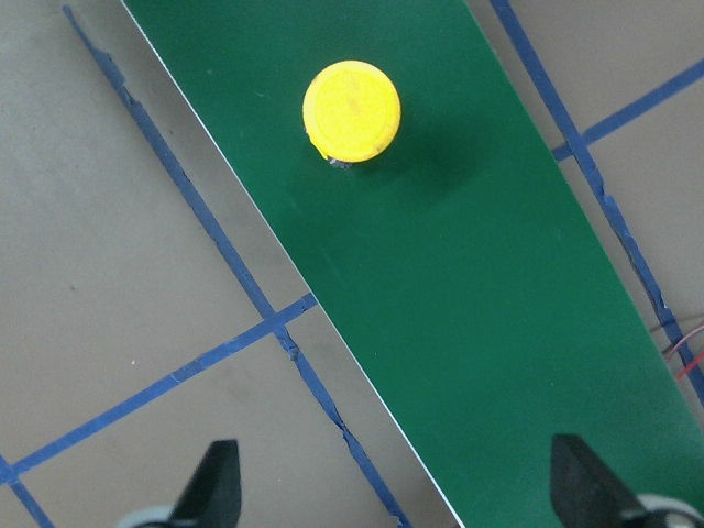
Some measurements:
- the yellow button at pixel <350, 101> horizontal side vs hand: left
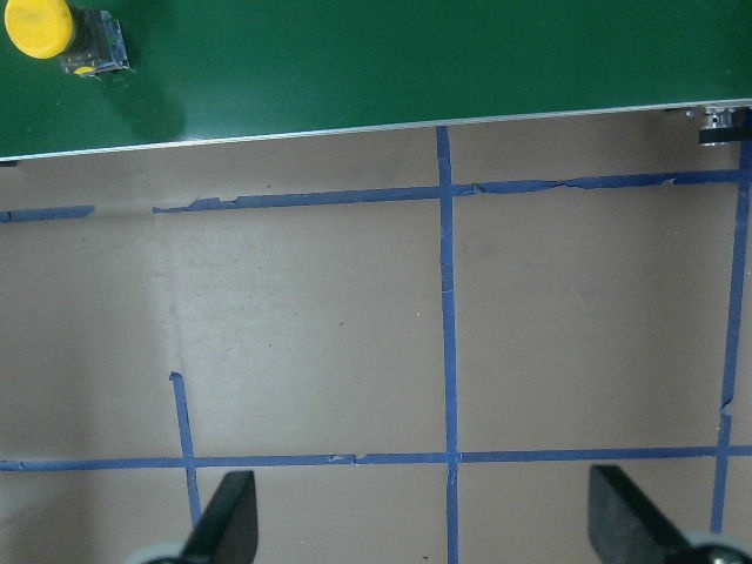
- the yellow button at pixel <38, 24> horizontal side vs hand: left
